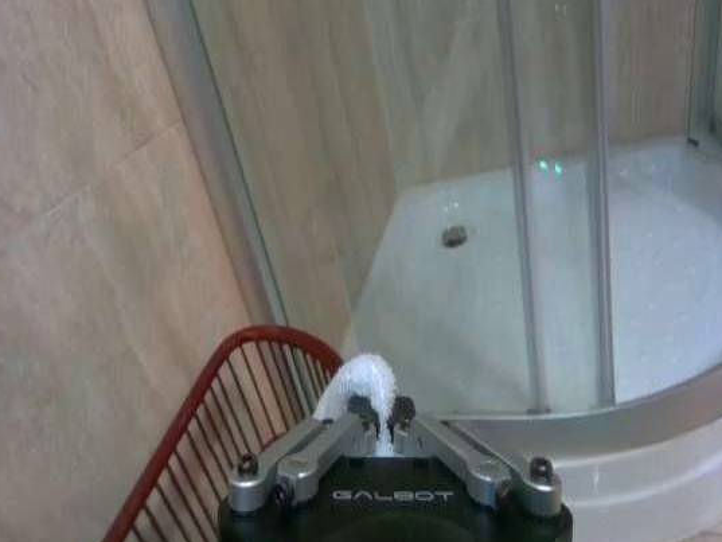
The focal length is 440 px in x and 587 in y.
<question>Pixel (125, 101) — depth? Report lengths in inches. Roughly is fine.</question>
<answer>15 in</answer>
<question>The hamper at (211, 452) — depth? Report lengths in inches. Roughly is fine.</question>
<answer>18 in</answer>
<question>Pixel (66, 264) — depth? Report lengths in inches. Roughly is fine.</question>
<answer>13 in</answer>
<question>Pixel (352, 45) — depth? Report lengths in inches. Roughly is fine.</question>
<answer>16 in</answer>
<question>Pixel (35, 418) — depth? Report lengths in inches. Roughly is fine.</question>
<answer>12 in</answer>
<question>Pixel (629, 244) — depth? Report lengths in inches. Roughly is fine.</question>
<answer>34 in</answer>
